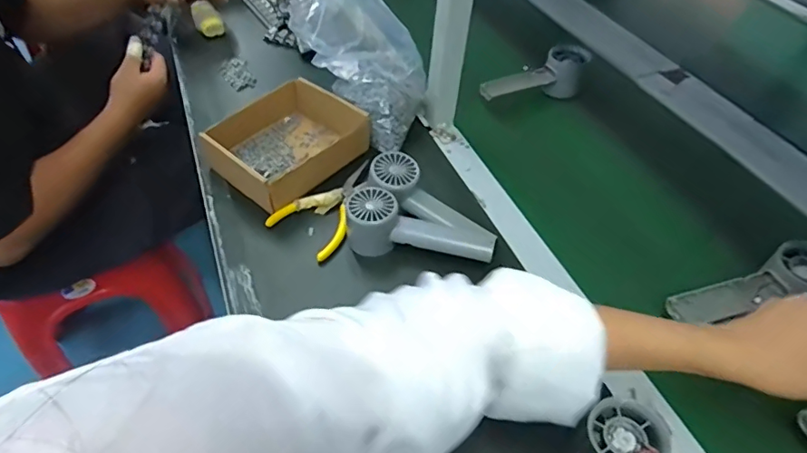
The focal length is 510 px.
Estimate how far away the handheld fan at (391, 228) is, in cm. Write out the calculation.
Edges: (346, 230), (495, 237)
Physical size parallel to the image plane ~ 15.9 cm
Size in the image = sqrt((495 - 346)**2 + (237 - 230)**2) = 149 px
Depth = focal length * physical size / size in the image = 510 * 15.9 / 149 = 54.4 cm
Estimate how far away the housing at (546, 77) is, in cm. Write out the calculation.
Edges: (481, 85), (580, 83)
Physical size parallel to the image plane ~ 14.5 cm
Size in the image = sqrt((580 - 481)**2 + (85 - 83)**2) = 99 px
Depth = focal length * physical size / size in the image = 510 * 14.5 / 99 = 74.7 cm
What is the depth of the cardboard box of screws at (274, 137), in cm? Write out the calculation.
Edges: (225, 181), (352, 105)
Physical size parallel to the image plane ~ 18.9 cm
Size in the image = sqrt((352 - 225)**2 + (181 - 105)**2) = 148 px
Depth = focal length * physical size / size in the image = 510 * 18.9 / 148 = 65.1 cm
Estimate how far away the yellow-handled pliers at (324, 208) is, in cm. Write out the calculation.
Edges: (264, 223), (370, 164)
Physical size parallel to the image plane ~ 14.2 cm
Size in the image = sqrt((370 - 264)**2 + (223 - 164)**2) = 121 px
Depth = focal length * physical size / size in the image = 510 * 14.2 / 121 = 59.9 cm
